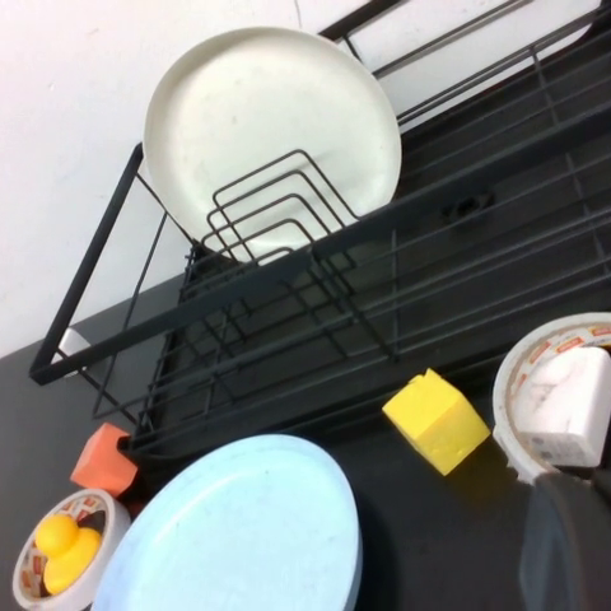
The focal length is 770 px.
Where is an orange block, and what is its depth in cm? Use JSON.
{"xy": [103, 467], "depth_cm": 57.4}
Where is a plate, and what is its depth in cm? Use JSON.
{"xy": [252, 528], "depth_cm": 48.1}
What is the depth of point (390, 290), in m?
0.558
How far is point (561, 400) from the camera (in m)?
0.384
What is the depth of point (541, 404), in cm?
38.6
